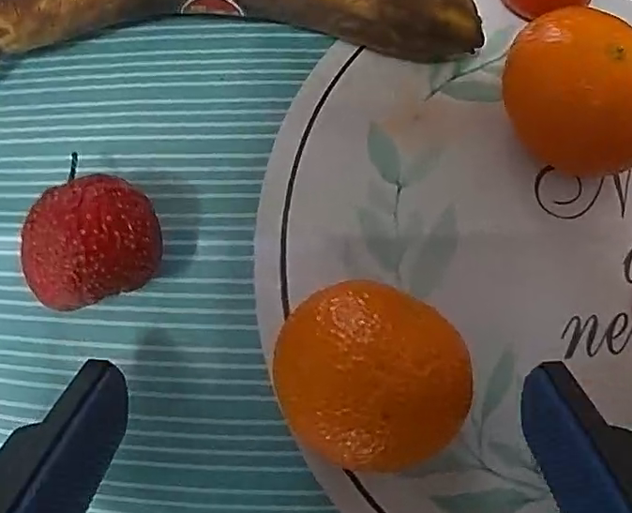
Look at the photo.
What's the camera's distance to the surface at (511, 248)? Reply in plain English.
The camera is 14.3 cm from the surface at (511, 248).
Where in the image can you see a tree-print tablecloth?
This image doesn't seem to have a tree-print tablecloth in it.
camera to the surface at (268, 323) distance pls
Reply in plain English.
The surface at (268, 323) sits about 13.6 cm away.
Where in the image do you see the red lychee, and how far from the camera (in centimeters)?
(90, 243), 11.0 cm
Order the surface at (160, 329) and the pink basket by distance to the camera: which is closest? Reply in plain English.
The camera can't see the pink basket from here.
